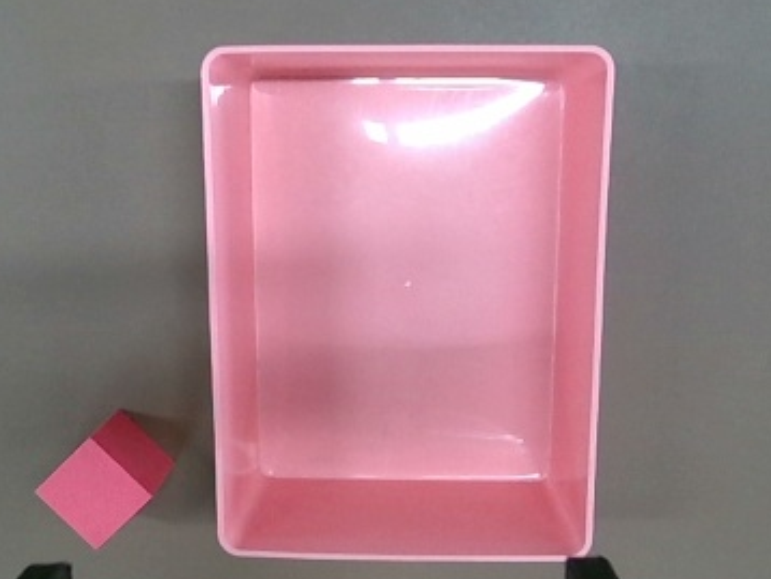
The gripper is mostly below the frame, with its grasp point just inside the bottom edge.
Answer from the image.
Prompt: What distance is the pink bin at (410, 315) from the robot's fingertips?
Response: 44.5cm

